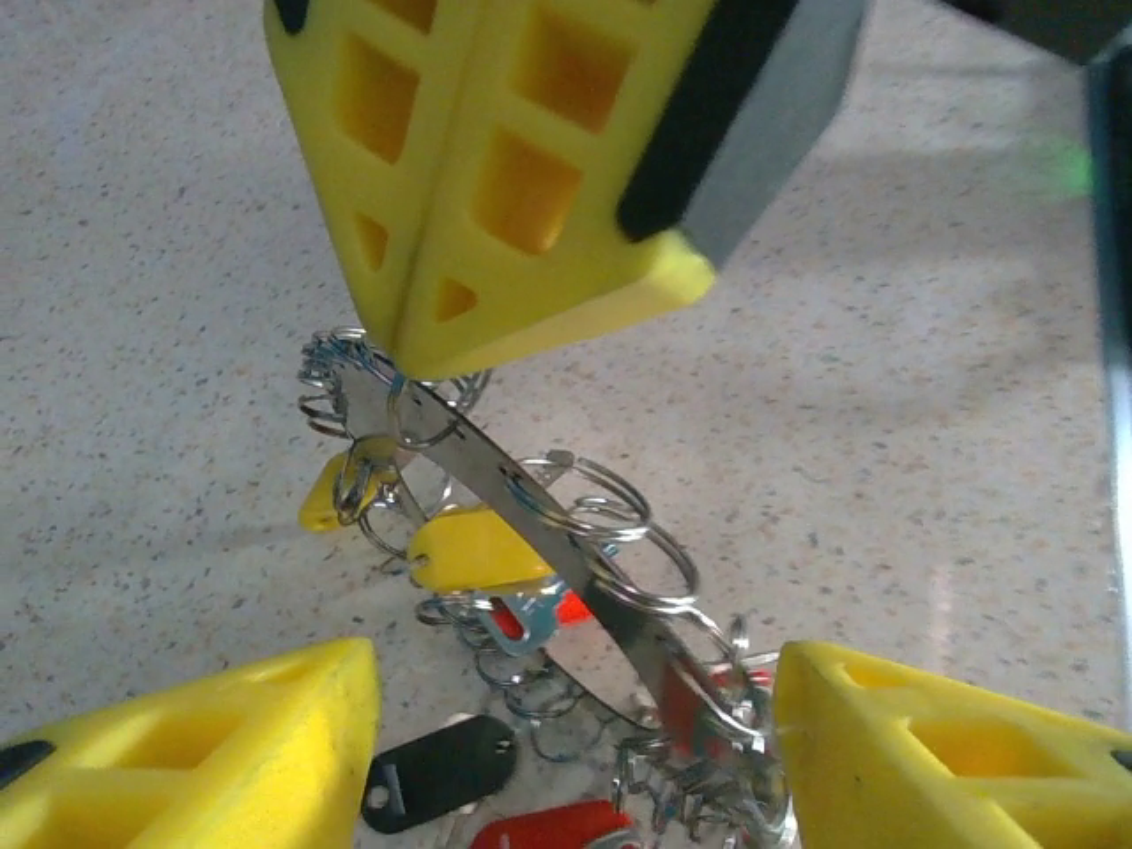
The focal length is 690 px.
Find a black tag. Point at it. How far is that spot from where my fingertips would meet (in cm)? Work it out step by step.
Where the fingertips would meet: pixel (575, 676), depth ~ 9.3 cm
Black tag: pixel (446, 770), depth ~ 20.2 cm
Ahead = object depth - fingertip depth = 20.2 - 9.3 = 10.9 cm
Right of the fingertips ~ -3.6 cm
Down from the fingertips ~ 6.8 cm
Distance = sqrt(ahead**2 + right**2 + down**2) = sqrt(10.9**2 + (-3.6)**2 + 6.8**2) = 13.3 cm
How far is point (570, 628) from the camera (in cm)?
22.5
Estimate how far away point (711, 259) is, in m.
0.075
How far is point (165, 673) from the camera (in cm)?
22.0
